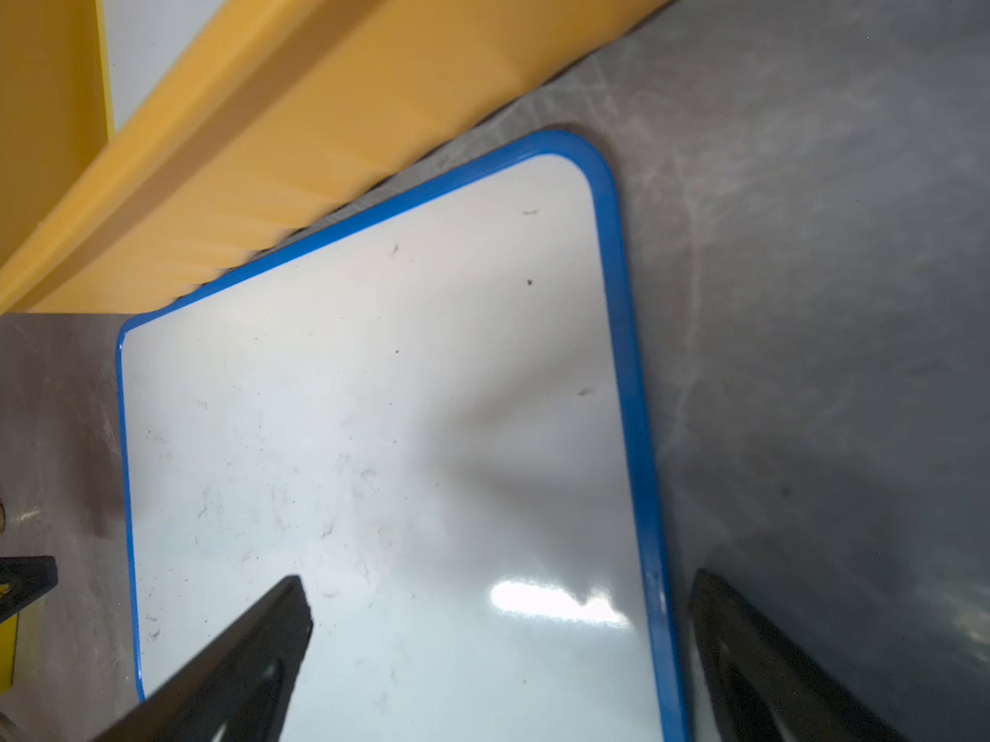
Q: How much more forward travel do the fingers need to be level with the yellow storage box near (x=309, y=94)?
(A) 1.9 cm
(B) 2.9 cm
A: B
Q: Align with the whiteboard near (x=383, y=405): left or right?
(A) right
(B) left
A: B
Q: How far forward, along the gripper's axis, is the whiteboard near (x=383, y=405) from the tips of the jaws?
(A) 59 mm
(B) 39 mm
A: A
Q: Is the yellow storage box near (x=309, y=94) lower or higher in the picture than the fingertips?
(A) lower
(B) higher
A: B
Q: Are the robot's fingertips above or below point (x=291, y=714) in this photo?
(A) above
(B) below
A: A
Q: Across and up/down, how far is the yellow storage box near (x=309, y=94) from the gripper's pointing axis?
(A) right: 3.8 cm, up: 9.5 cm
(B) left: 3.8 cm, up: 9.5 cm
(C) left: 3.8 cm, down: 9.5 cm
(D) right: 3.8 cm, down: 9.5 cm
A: B
